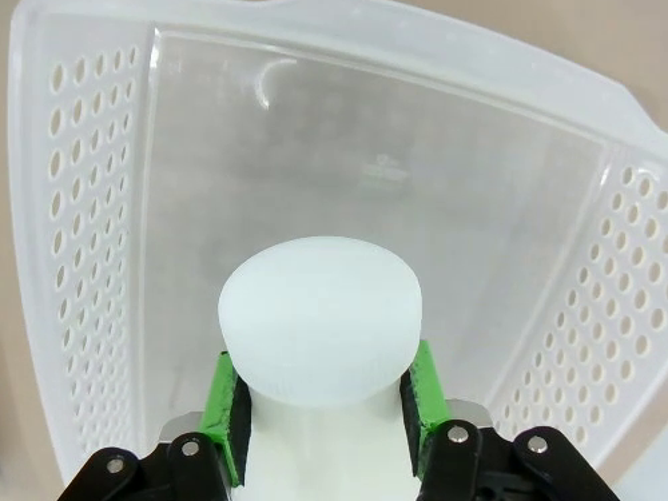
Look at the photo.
| camera depth of the point at x=96, y=377 | 0.17 m |
| larger camera distance the point at x=609, y=348 or the point at x=410, y=294 | The point at x=609, y=348 |
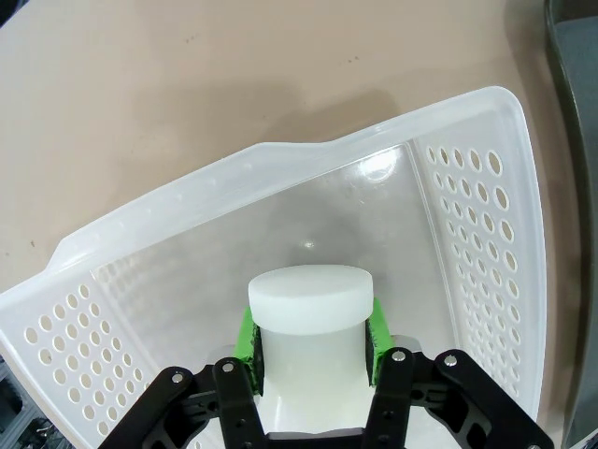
| camera depth of the point at x=102, y=37 | 0.13 m |
| larger camera distance the point at x=394, y=48 or the point at x=57, y=227 | The point at x=57, y=227 |
